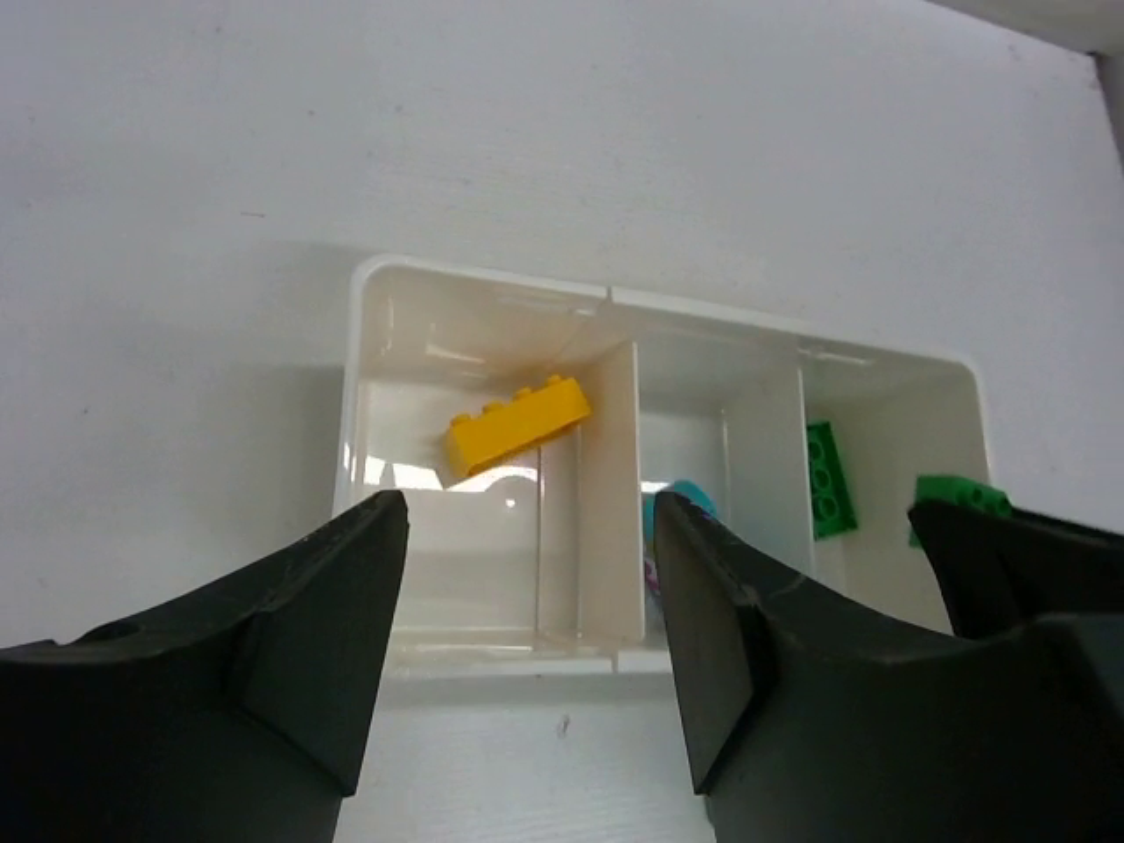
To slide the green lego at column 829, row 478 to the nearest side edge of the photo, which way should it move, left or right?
Right
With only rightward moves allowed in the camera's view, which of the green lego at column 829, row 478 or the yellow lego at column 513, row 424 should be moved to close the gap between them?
The yellow lego
